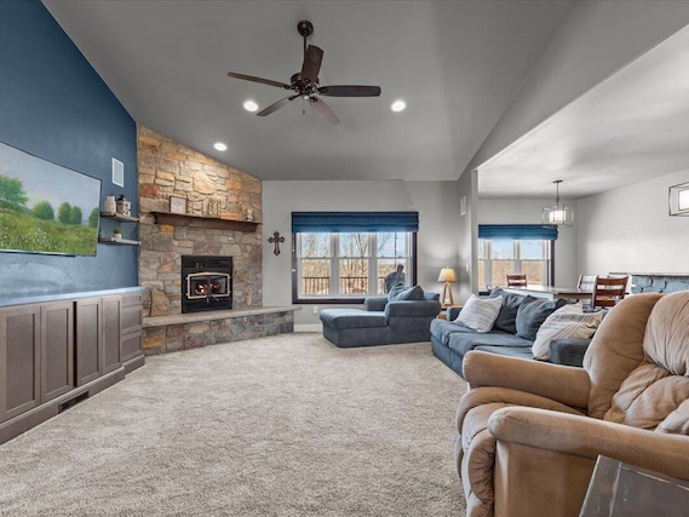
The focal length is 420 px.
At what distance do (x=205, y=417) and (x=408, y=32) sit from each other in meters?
3.77

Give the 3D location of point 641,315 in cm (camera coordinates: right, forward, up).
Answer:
(129, 186, -25)

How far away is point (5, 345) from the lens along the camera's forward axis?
2607 mm

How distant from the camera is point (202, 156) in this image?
19.8 feet

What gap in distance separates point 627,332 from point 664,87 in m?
2.75

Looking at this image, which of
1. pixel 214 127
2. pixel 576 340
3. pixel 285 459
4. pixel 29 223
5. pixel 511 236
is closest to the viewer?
pixel 285 459

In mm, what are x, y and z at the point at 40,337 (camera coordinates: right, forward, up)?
(-2169, 2912, -561)

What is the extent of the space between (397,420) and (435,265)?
4.57m

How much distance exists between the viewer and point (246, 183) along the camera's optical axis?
6.72 metres

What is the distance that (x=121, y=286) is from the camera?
16.0 ft

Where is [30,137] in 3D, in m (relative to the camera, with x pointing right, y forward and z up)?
(-2.61, 3.39, 1.01)

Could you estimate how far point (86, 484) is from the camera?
204cm

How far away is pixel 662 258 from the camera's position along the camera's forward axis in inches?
263

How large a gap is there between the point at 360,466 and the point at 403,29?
145 inches

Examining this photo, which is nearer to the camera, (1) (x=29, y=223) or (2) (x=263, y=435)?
(2) (x=263, y=435)

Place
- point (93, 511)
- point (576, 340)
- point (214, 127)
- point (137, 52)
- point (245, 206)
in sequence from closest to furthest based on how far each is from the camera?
point (93, 511), point (576, 340), point (137, 52), point (214, 127), point (245, 206)

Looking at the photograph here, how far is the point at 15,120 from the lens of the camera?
322 cm

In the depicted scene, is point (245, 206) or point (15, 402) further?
point (245, 206)

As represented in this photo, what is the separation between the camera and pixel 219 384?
3823mm

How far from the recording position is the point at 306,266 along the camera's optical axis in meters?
7.20

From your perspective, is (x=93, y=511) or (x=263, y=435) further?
(x=263, y=435)

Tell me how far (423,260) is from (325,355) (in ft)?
9.51

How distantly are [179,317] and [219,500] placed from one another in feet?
12.5
